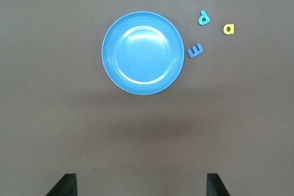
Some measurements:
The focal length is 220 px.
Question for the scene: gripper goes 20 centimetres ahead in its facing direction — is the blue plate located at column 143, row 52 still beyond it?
Yes
